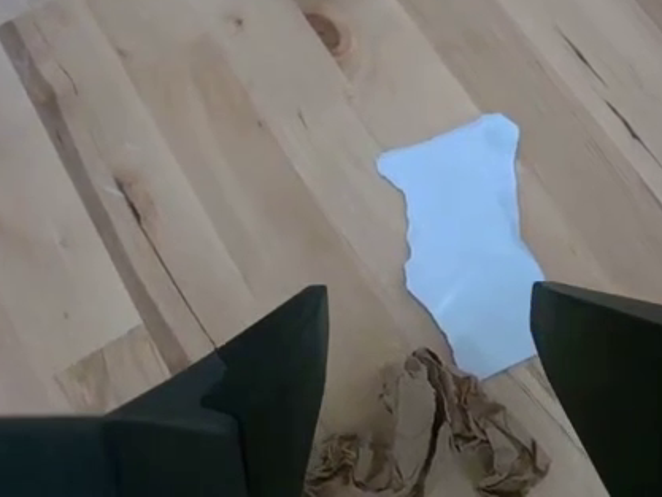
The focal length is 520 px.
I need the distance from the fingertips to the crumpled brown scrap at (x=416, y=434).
118mm
